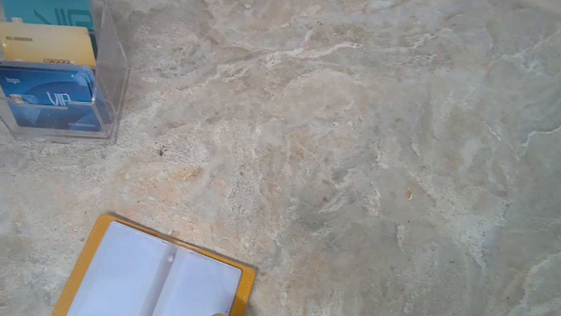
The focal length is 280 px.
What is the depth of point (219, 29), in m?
0.35
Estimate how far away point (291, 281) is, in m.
0.27
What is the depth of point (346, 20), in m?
0.36
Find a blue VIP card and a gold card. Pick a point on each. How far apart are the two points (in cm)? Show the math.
Blue VIP card: pixel (35, 3), depth ~ 27.3 cm
Gold card: pixel (32, 41), depth ~ 27.2 cm
Gap in the image plane ~ 3.5 cm
Depth gap = 27.3 - 27.2 = 0.1 cm
Straight-line distance = sqrt(gap in the image plane**2 + depth gap**2) = sqrt(3.5**2 + 0.1**2) = 3.5 cm
